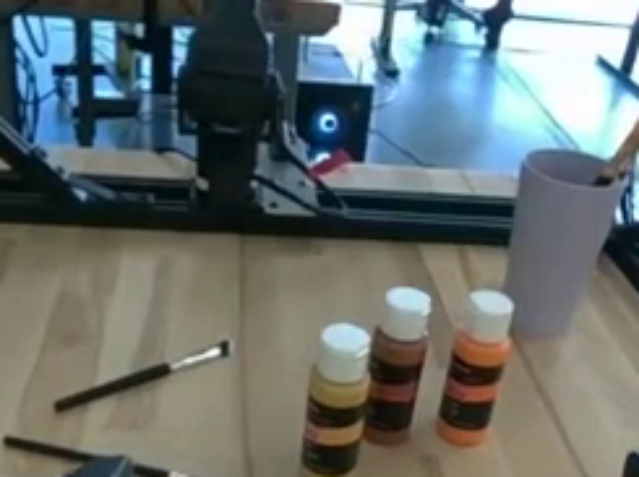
Operator: If this photo were printed as a transparency, would the purple cup appear on the right or left when viewed face-down?
Robot: Left
Operator: If only the left half of the picture were kept, would the purple cup be cropped out?
Robot: Yes
